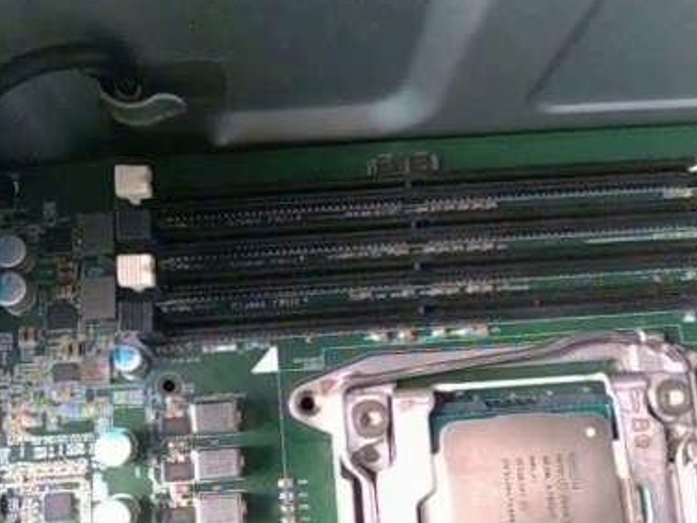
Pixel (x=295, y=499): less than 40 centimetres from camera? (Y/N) Y
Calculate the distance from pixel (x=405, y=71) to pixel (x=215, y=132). about 5 centimetres
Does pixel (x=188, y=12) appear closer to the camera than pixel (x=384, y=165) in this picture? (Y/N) Y
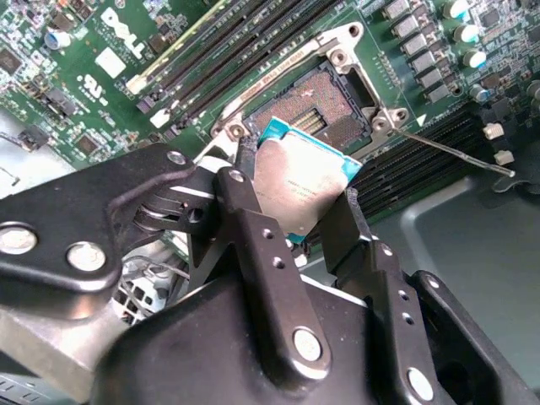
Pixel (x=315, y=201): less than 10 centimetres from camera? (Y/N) N
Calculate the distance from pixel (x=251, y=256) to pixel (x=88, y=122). about 18 centimetres
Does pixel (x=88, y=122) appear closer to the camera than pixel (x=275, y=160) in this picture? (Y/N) N
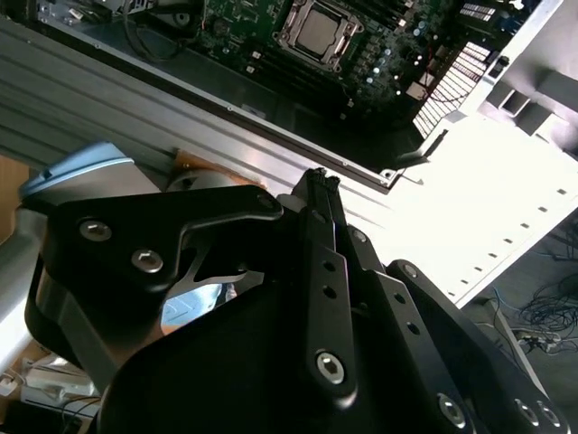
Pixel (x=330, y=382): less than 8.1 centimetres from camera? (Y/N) Y
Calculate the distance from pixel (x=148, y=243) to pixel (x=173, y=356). about 3 centimetres
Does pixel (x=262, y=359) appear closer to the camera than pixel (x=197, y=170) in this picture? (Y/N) Y
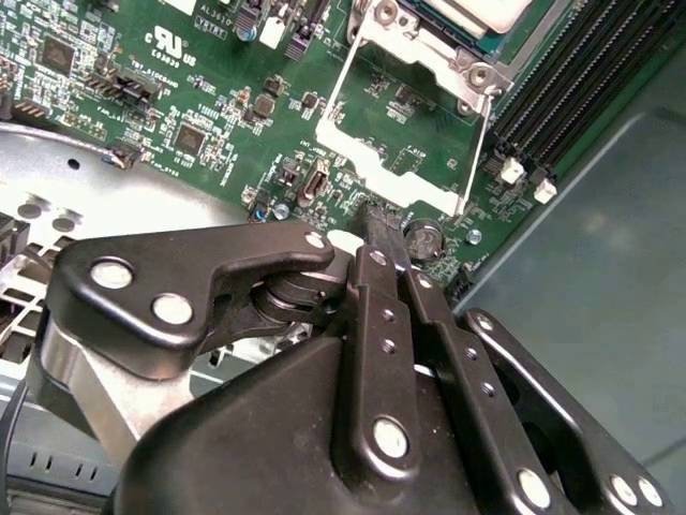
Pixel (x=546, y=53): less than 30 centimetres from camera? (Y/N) Y
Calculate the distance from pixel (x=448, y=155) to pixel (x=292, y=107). about 8 centimetres
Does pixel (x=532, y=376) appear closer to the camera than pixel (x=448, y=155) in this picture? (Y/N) Y
